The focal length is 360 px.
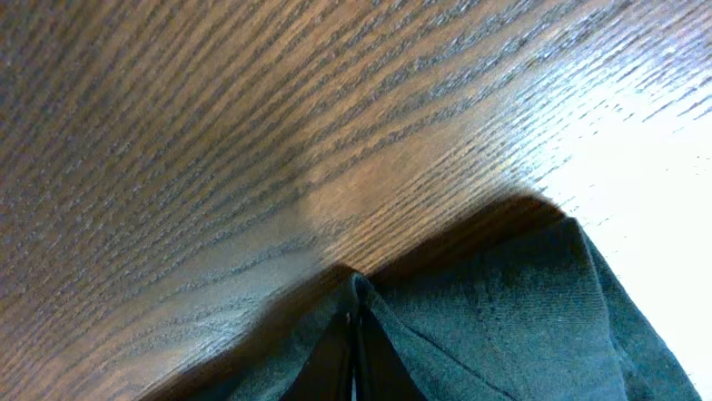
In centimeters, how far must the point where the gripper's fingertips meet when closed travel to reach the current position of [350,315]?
0.4

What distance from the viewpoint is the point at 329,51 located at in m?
0.079

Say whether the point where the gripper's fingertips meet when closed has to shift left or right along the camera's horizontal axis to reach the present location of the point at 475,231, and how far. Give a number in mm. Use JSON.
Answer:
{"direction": "right", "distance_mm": 32}

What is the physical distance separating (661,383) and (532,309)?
0.177 ft

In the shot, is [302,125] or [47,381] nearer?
[302,125]

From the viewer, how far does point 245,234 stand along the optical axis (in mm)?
99

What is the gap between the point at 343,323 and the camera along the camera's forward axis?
84mm

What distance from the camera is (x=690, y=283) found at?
0.313 ft

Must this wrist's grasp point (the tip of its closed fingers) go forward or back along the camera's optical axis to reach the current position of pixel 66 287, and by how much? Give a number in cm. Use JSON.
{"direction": "forward", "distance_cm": 1.8}

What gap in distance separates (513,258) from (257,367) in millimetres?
87

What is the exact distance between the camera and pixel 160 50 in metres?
0.082

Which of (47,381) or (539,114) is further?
(47,381)

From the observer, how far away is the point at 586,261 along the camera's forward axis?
0.086 m

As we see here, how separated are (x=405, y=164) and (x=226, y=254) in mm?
56

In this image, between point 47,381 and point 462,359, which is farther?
point 47,381

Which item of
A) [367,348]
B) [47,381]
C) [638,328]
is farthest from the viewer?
[47,381]

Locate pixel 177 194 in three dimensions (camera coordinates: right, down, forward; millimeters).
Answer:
(-47, -1, 96)

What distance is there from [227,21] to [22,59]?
2.05 inches

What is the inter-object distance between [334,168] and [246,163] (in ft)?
0.073

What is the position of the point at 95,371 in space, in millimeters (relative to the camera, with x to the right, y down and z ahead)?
(-92, 61, 127)

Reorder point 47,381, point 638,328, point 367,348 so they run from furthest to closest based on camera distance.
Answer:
point 47,381, point 638,328, point 367,348

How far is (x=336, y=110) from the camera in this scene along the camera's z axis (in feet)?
0.274

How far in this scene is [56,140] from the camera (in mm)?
92

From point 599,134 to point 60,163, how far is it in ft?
0.441

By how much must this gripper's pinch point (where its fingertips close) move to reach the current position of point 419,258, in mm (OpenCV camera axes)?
(18, -19, 4)

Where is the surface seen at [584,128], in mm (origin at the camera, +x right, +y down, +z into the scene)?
(53, -16, 81)

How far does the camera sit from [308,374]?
0.202 ft
